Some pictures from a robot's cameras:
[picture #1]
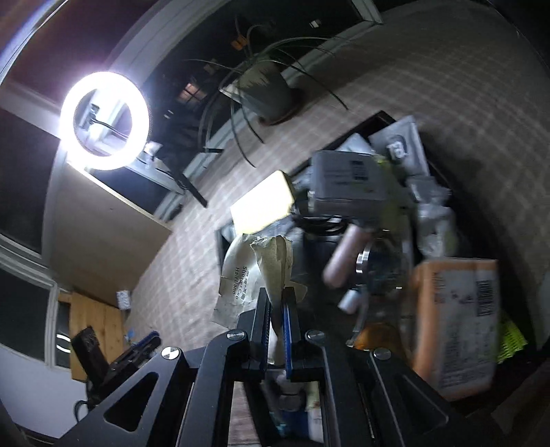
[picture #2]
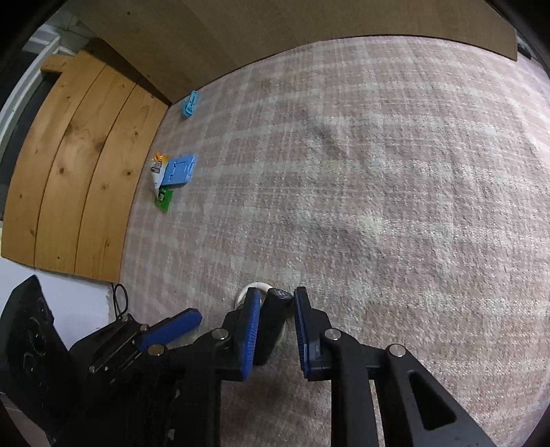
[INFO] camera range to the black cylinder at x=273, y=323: 11.7 cm
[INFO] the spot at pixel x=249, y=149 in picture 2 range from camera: 17.9 cm
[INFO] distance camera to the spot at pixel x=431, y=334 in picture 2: 8.5 cm
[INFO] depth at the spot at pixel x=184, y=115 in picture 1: 48.2 cm
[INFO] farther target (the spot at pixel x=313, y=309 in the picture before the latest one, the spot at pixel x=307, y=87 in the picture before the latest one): The spot at pixel x=307, y=87 in the picture before the latest one
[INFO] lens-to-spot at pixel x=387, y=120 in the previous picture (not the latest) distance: 21.3 cm
